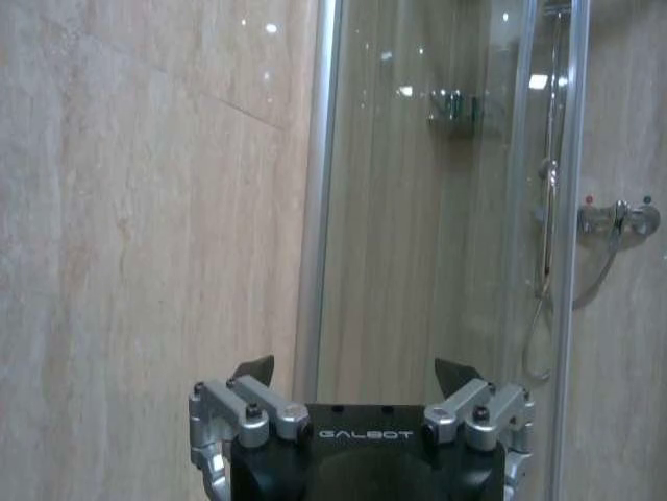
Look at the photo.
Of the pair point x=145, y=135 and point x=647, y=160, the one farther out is point x=647, y=160.
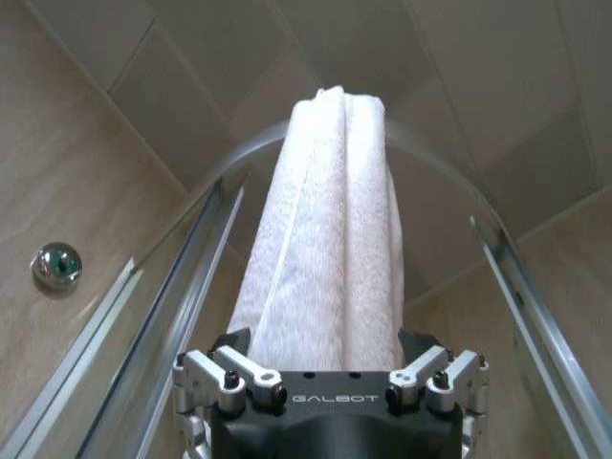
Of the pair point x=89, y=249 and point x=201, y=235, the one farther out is point x=89, y=249.
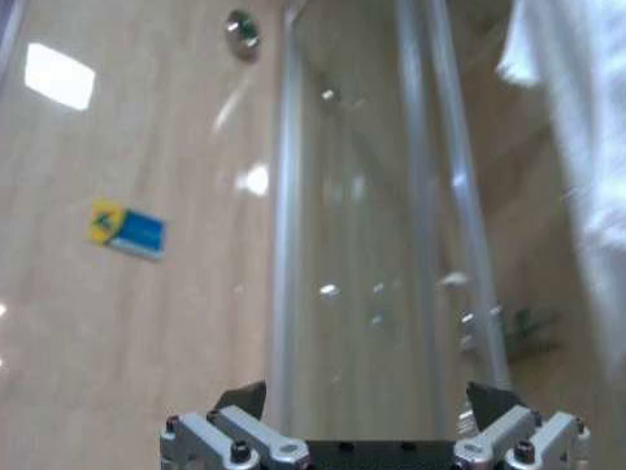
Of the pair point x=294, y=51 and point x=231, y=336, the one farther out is point x=294, y=51.
